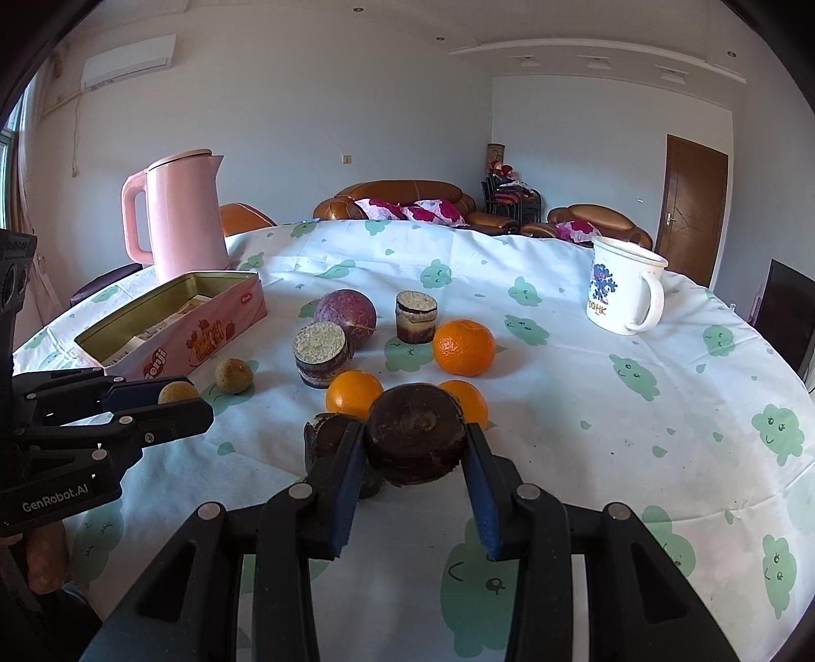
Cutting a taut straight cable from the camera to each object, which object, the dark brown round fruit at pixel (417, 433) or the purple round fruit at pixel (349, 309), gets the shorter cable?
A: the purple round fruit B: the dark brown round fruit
B
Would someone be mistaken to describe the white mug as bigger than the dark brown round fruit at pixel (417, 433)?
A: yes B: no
B
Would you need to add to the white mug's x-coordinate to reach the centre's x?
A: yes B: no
B
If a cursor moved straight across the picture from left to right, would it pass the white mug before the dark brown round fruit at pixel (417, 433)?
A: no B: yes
A
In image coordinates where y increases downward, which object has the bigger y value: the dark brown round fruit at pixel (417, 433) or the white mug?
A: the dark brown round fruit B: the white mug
A
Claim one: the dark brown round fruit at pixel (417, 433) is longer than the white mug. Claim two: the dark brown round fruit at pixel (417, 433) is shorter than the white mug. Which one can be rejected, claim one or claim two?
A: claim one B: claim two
A
